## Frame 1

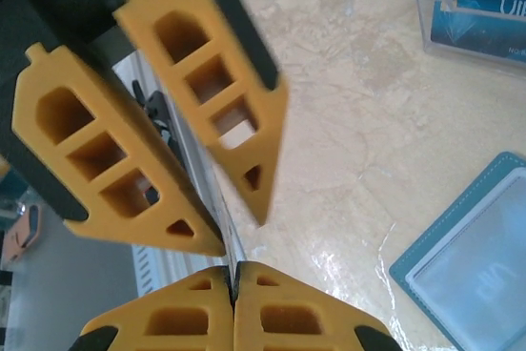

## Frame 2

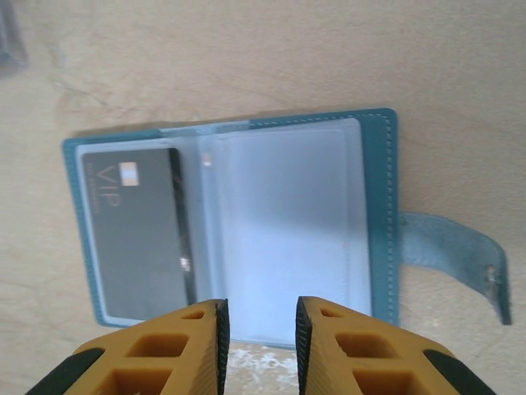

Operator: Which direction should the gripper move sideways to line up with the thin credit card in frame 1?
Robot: right
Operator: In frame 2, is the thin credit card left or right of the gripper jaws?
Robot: left
